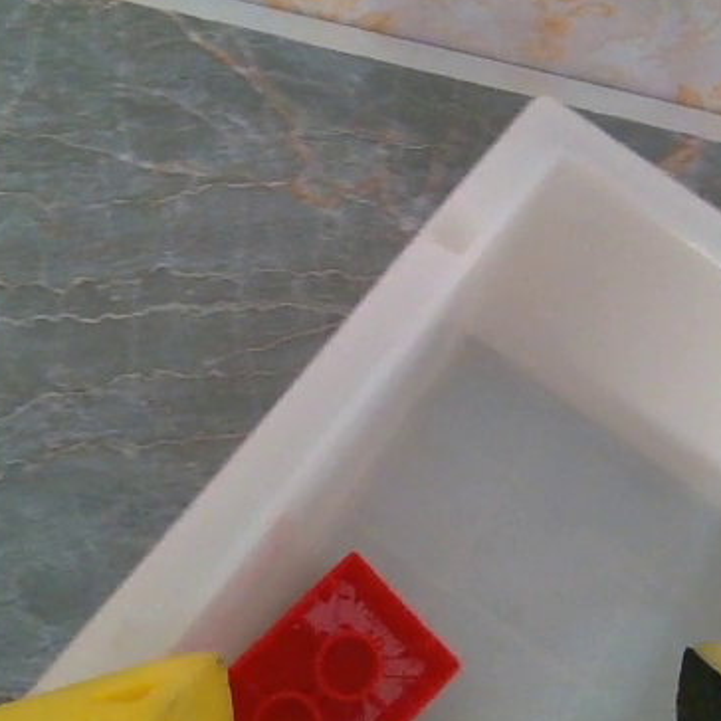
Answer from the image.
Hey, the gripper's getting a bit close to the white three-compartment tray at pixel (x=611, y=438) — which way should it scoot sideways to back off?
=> left
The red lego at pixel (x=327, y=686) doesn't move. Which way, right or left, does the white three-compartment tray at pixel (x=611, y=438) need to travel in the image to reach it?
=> left
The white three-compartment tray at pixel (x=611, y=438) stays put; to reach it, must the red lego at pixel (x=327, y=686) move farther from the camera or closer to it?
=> farther
